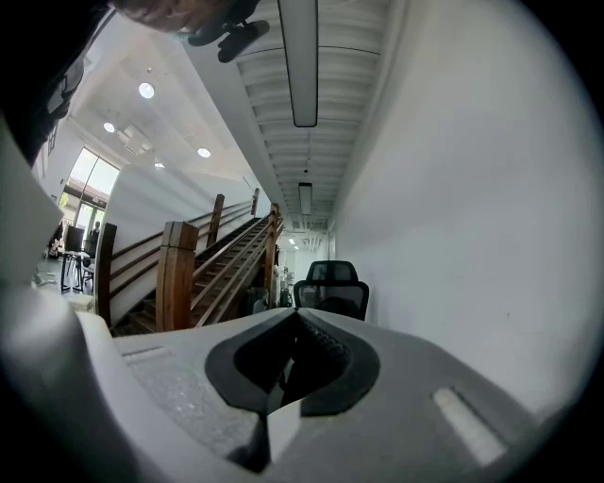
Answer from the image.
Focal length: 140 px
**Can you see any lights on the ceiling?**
Yes, there are several.

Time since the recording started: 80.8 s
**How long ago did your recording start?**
80.8 seconds ago

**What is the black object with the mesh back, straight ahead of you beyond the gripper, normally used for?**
Sitting on

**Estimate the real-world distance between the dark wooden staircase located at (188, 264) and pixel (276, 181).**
1.90 m

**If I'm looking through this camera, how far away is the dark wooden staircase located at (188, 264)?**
0.84 m

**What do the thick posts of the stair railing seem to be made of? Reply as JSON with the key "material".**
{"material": "wood"}

